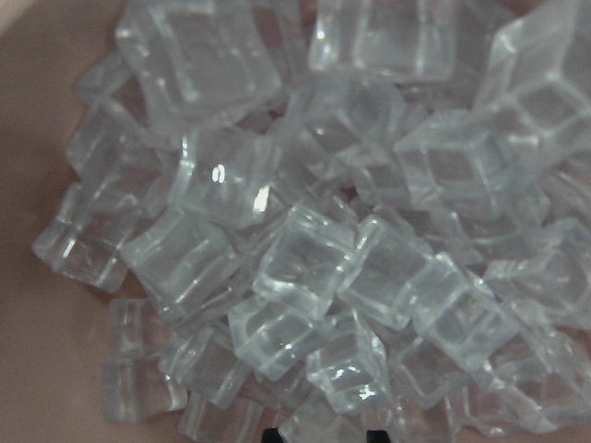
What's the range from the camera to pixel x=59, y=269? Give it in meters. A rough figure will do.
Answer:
0.13
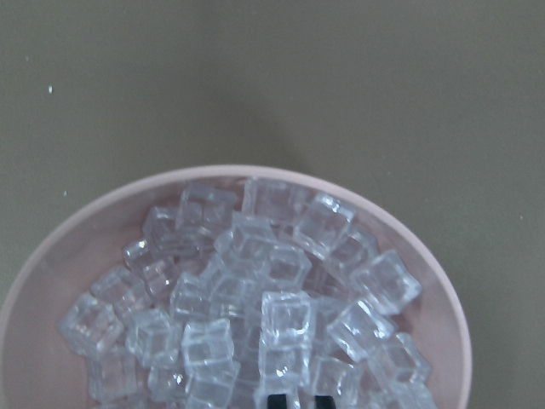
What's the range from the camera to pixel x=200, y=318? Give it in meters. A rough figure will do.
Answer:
0.21
